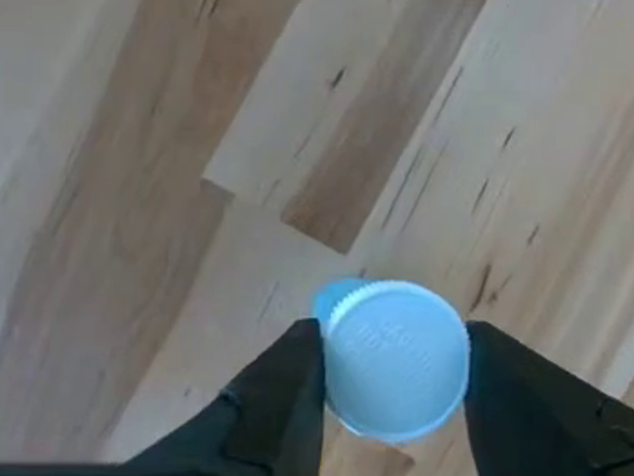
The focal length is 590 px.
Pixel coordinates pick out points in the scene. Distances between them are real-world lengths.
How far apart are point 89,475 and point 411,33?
0.148m

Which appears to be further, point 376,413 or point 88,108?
point 88,108

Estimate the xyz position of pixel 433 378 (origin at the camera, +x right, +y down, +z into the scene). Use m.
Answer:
(0.019, 0.023, 0.093)

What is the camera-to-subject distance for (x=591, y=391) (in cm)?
7.5

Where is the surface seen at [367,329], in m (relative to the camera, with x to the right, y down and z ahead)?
(0.008, 0.015, 0.094)

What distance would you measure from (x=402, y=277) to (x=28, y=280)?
10.0 cm

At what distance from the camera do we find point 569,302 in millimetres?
161

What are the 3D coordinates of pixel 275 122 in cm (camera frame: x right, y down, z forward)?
(-1.1, -3.1, 16.0)

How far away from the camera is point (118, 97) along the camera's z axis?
6.25 inches

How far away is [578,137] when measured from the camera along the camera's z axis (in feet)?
0.527

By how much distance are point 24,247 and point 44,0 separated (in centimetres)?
6.5

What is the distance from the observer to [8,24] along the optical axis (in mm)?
158

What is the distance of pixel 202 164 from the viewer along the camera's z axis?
15.9 cm

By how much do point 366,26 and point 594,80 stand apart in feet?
0.216

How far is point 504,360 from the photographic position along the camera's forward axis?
0.281ft

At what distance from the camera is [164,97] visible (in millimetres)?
159

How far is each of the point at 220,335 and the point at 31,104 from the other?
78 millimetres

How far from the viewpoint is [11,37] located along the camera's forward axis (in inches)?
6.23

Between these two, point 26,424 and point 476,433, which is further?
point 26,424

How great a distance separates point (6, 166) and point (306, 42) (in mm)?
85
